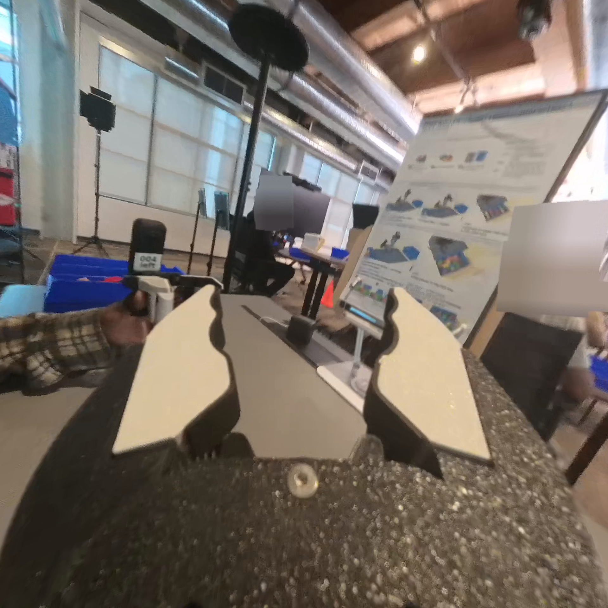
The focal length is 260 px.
Depth comparison of the poster board at (444, 230) and the point at (117, 252): the farther is the point at (117, 252).
The small black box at (299, 329) sits 78.9 cm from the camera.
In this image, the depth of the white-based stand at (345, 385) is roughly 60.3 cm.
From the viewpoint of this photo, the point at (192, 300) is 11.0 cm away.
Comparing how far the point at (406, 192) and the point at (172, 602) are from the camera, the farther is the point at (406, 192).
